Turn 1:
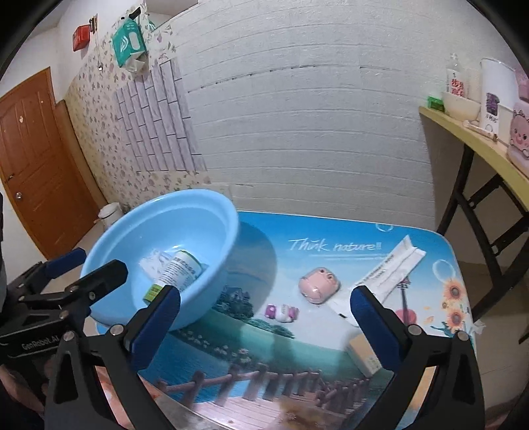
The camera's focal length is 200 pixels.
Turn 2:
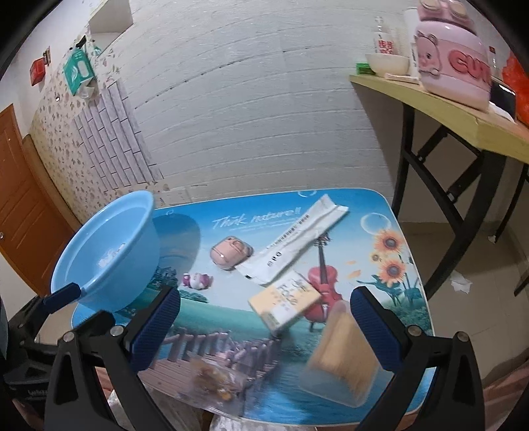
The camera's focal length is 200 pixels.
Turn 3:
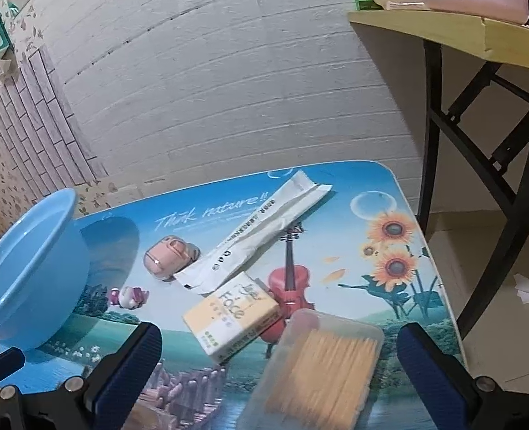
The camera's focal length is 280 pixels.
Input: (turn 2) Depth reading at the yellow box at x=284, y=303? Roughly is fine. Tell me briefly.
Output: 8 inches or so.
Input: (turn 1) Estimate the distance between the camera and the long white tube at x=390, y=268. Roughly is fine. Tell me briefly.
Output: 10 inches from the camera.
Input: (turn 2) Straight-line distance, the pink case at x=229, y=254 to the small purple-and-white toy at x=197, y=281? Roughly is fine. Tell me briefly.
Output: About 2 inches.
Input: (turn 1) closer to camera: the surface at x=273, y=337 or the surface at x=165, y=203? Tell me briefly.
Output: That would be the surface at x=273, y=337.
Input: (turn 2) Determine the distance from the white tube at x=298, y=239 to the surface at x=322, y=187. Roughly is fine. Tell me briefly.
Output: Close to 24 inches.
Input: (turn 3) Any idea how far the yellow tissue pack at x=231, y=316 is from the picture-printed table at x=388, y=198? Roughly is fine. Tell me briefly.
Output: 8 inches
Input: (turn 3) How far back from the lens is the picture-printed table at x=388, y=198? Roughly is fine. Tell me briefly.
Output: 11 inches.
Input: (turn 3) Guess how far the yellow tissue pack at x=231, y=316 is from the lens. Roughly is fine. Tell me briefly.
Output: Estimated at 7 inches.
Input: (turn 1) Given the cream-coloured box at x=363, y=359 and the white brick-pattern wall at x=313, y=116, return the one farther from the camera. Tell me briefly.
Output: The white brick-pattern wall, I'd say.
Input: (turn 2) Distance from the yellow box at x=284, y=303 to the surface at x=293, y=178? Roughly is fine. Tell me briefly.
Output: 27 inches or so.
